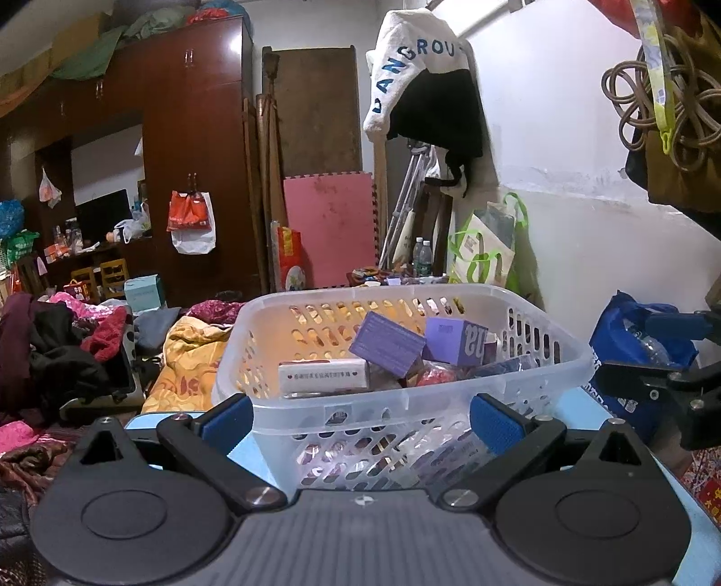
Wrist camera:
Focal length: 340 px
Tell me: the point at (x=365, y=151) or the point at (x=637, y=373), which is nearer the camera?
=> point at (x=637, y=373)
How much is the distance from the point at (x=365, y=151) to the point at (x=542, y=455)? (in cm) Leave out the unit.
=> 294
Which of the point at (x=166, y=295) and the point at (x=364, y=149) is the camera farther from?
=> point at (x=364, y=149)
